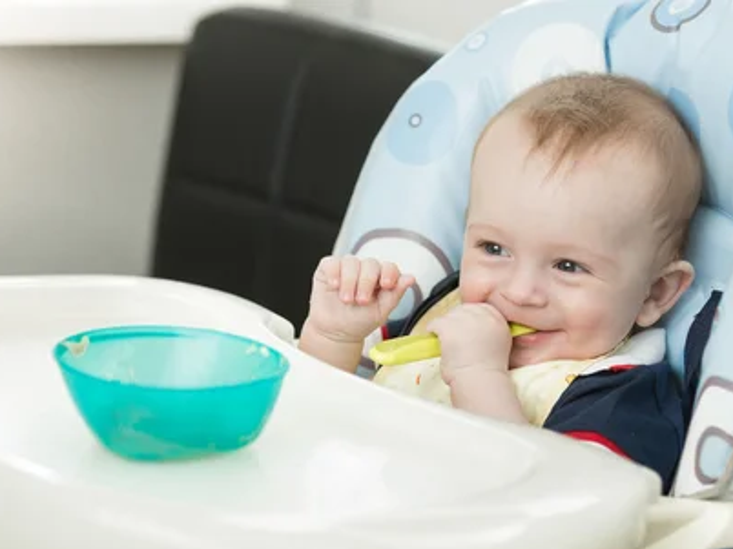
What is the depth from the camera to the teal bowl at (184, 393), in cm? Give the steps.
Edge pixels: (55, 360), (288, 362)
Actual size across the view ≈ 11.8 cm
Size in the image = √((288 - 55)² + (362 - 360)²) = 233 px
Focal length ≈ 2680 px
Depth = focal length · actual size / size in the image = 2680 · 11.8 / 233 = 135.7 cm
